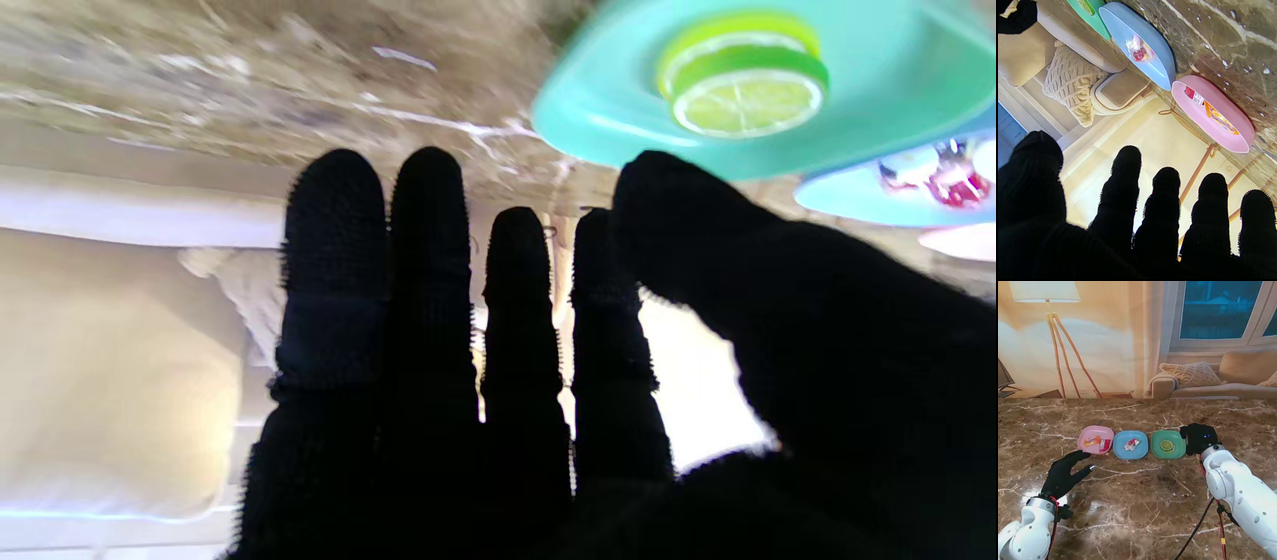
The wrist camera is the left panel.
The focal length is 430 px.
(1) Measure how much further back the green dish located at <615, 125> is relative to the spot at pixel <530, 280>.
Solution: About 57 millimeters
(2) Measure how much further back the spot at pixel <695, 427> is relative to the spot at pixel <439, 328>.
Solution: About 354 millimeters
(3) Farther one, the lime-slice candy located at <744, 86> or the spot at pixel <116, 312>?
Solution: The spot at pixel <116, 312>
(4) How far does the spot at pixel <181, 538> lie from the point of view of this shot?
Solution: About 288 millimeters
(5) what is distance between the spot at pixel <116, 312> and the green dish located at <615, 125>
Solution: About 383 millimeters
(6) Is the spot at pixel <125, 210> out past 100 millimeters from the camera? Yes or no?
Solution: Yes
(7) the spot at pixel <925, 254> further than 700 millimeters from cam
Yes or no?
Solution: No
